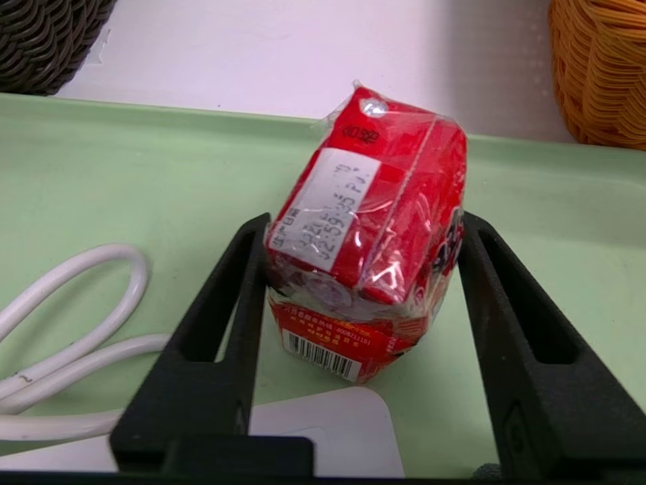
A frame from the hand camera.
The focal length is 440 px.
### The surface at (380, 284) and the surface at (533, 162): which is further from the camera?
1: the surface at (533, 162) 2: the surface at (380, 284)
1

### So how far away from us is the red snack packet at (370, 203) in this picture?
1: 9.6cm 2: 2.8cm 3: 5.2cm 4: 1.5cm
1

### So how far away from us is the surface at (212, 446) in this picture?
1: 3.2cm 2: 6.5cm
2

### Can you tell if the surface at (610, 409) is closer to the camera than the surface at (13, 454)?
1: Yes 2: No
1

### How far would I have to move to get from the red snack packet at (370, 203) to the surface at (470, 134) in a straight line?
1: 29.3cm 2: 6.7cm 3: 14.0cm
3

